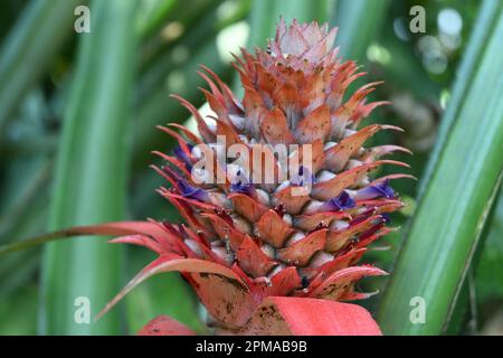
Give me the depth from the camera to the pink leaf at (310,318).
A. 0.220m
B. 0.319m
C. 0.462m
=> B
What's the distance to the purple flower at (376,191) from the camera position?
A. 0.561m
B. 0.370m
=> B
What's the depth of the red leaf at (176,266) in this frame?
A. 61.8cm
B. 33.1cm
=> B
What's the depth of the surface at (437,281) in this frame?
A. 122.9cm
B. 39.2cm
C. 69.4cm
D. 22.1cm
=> B
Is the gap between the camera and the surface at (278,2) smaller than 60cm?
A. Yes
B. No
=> A
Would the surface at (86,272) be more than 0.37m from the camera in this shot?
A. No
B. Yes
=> B
